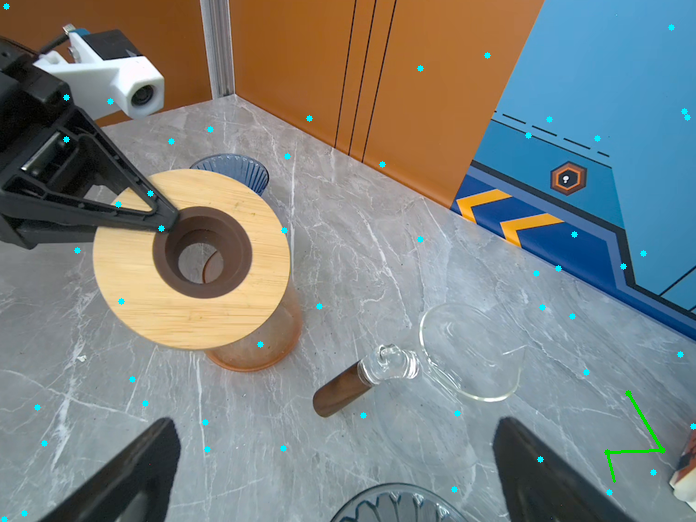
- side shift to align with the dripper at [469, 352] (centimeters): 15 right
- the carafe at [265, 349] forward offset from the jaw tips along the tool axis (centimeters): 18
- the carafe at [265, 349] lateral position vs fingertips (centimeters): 7 left
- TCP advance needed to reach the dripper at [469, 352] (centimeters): 21
